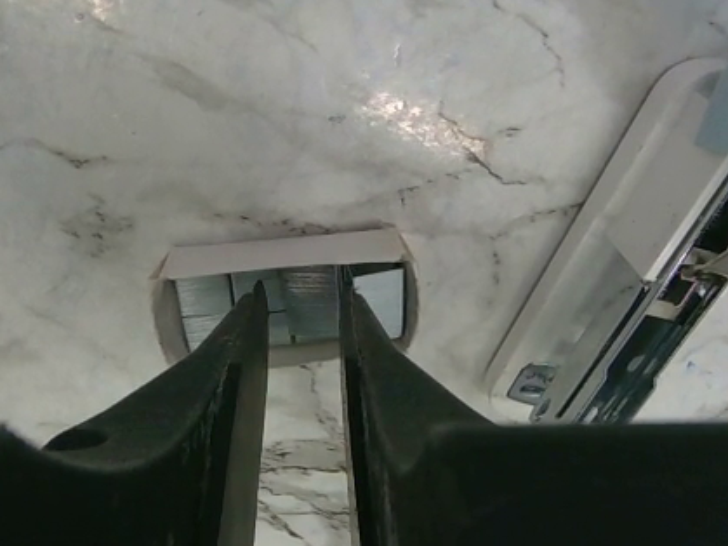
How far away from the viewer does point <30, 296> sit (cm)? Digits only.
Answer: 16.0
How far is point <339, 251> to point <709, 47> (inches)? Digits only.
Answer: 3.6
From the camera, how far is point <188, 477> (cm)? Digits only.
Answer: 7.6
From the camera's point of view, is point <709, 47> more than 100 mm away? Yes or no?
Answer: Yes.
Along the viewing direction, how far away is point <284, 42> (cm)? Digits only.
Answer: 13.3
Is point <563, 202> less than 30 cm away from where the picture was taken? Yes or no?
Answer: Yes.
